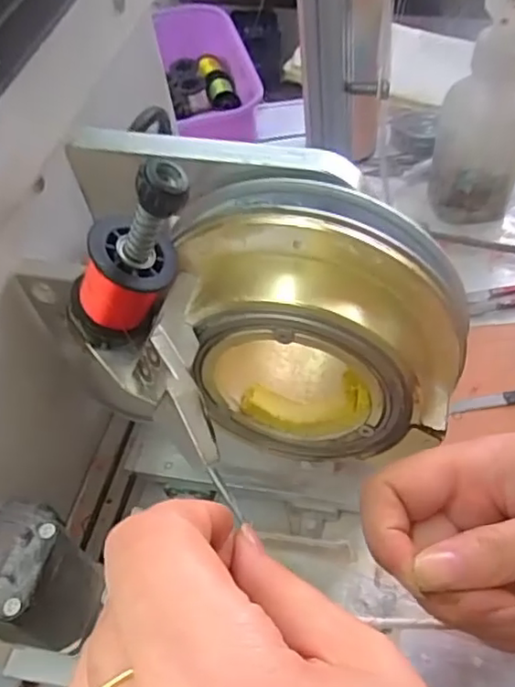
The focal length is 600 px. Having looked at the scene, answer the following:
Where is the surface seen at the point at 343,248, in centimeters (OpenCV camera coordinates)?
(2.8, -2.8, 19.6)

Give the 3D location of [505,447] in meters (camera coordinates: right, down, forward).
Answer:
(0.087, 0.036, 0.200)

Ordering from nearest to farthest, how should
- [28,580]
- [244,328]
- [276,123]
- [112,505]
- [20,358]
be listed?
[244,328], [28,580], [20,358], [112,505], [276,123]

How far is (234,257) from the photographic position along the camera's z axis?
210 mm

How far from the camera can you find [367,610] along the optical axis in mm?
281

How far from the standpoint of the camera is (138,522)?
0.126m

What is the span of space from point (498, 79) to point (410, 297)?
0.984 feet

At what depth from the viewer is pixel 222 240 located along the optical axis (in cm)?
20.7

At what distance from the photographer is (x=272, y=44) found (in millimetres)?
715

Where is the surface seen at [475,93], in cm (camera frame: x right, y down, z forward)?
(15.5, -17.1, 44.7)

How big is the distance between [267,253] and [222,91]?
0.458 metres

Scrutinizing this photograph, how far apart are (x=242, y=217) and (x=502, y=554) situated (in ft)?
0.443

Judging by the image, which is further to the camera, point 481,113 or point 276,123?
point 276,123

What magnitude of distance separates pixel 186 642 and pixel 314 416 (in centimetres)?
14.8

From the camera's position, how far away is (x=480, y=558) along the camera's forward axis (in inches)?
7.03

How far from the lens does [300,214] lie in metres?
0.196

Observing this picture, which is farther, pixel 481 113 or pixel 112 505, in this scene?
pixel 481 113

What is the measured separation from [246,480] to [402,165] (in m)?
0.357

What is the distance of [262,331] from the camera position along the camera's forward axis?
0.204m

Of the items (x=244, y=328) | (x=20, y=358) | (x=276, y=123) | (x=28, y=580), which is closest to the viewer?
(x=244, y=328)

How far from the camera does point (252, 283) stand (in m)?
0.213

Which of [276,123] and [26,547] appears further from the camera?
[276,123]

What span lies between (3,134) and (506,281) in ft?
1.155
